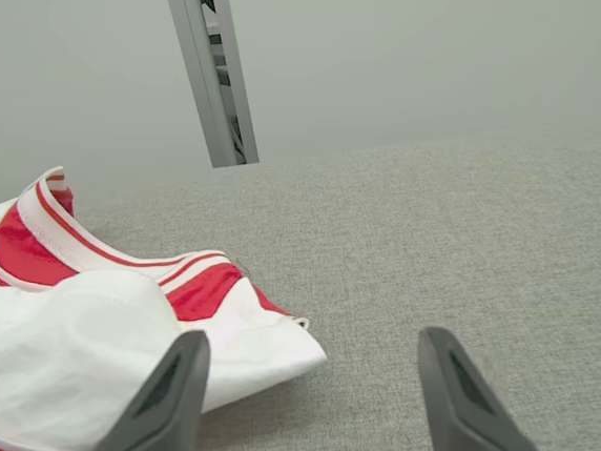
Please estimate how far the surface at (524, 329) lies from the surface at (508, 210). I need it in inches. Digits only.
4.2

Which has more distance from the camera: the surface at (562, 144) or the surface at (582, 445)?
surface at (562, 144)

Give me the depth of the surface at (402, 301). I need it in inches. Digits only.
9.5

